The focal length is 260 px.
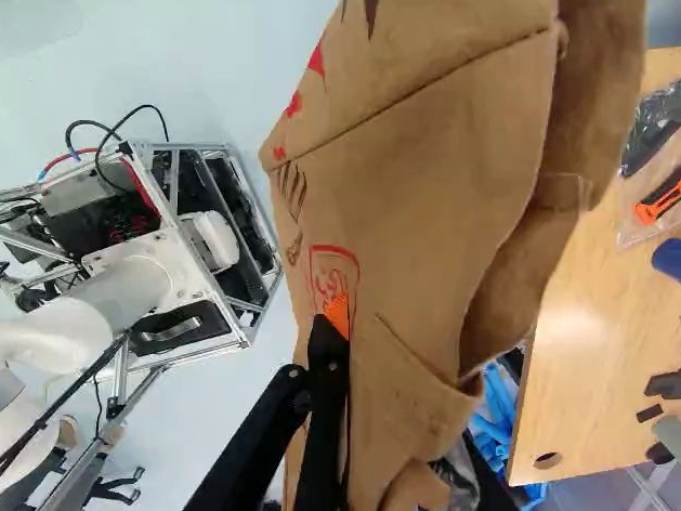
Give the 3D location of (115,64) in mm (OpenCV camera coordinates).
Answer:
(-775, -658, 913)

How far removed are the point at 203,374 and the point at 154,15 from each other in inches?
64.09

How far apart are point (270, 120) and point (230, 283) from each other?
60.7 cm

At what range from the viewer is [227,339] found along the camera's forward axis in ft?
2.387

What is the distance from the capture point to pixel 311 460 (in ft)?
0.285

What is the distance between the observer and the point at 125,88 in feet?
3.088

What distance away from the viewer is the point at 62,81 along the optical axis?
3.052 ft

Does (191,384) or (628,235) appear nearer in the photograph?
(628,235)

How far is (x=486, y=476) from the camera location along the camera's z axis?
0.079 m

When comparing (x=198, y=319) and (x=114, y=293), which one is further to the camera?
(x=198, y=319)

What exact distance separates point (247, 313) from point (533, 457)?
920mm

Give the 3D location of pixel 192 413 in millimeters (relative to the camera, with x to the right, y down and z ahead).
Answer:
(-958, 1020, 1658)

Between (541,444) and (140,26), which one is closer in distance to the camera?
(541,444)

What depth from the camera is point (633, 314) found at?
0.479 metres

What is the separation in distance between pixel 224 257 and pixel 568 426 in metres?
1.019

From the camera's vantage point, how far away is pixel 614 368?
0.532 meters

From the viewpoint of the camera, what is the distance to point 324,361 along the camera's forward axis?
12.7 centimetres

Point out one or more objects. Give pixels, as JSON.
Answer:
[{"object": "orange-and-black cutter", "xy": [662, 199]}]
